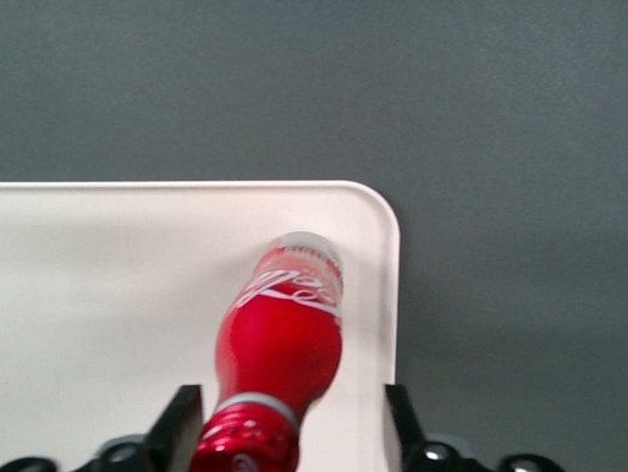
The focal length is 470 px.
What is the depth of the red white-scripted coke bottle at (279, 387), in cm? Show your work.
True span ≈ 3.9 cm
Edges: (215, 366), (317, 400)
Span in the image = √((317 − 215)² + (400 − 366)²) = 108 px
Depth = focal length × true span ÷ span in the image = 470 × 3.9 ÷ 108 = 17.0 cm
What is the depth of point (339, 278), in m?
0.28
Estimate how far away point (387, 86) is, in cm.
27.5
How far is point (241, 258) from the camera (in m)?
0.30
